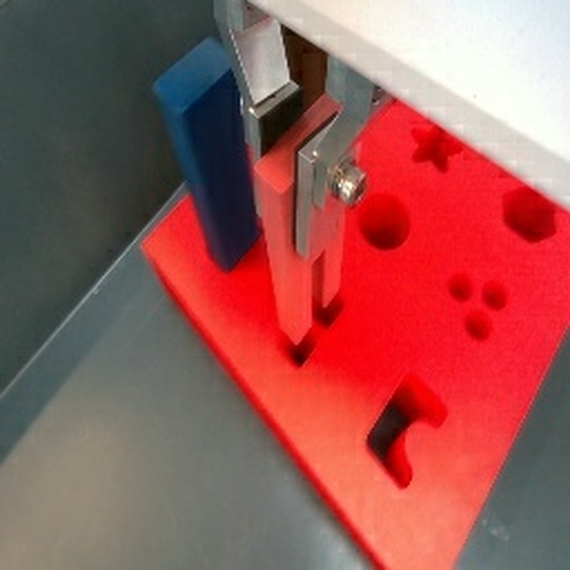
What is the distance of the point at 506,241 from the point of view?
0.222 m

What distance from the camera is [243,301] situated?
0.219 metres

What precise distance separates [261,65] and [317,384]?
0.420 ft

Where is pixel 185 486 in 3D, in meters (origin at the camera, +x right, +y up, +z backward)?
(-0.061, -0.100, -0.228)

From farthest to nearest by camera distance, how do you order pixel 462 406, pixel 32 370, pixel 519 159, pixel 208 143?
pixel 32 370
pixel 462 406
pixel 208 143
pixel 519 159

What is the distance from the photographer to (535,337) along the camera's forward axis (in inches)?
7.78

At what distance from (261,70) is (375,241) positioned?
167 mm

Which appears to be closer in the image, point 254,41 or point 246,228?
point 254,41

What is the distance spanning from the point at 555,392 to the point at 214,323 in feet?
0.761

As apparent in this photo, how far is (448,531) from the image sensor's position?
16.6 cm

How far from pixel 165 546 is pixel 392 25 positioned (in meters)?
0.238

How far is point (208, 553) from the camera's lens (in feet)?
0.699

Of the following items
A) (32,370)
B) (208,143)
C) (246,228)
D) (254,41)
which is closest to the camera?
(254,41)

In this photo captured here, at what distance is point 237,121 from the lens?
166 mm

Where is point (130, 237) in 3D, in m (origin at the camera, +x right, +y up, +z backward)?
(-0.128, 0.031, -0.298)

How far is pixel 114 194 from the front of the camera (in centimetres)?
27.5

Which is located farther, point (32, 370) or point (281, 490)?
point (32, 370)

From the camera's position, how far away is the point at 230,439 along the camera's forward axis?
23.7 centimetres

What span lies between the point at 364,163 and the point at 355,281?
0.075 m

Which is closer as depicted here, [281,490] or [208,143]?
[208,143]

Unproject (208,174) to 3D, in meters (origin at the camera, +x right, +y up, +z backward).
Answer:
(-0.034, 0.040, -0.168)

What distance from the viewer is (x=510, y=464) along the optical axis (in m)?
0.221

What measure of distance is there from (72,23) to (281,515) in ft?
0.883
